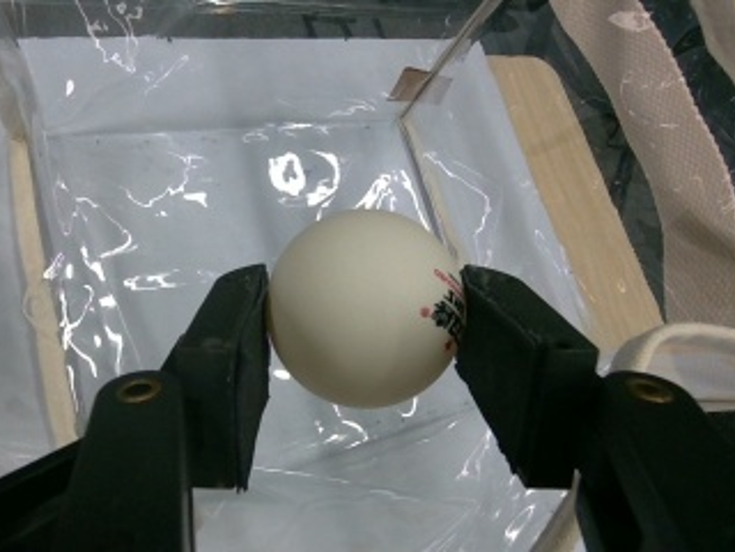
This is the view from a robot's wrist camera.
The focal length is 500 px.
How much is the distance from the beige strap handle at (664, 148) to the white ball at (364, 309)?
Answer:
Roughly 15.8 cm
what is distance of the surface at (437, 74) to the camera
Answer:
Roughly 30.2 cm
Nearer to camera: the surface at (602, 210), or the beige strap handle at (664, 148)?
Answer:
The beige strap handle at (664, 148)
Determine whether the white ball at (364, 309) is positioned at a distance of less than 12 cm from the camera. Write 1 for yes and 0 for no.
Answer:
1
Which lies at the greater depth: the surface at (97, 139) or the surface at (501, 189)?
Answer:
The surface at (501, 189)
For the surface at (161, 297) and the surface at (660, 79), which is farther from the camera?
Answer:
The surface at (161, 297)
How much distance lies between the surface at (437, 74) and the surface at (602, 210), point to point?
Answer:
Roughly 20.9 cm
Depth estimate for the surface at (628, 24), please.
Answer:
Roughly 18.3 cm
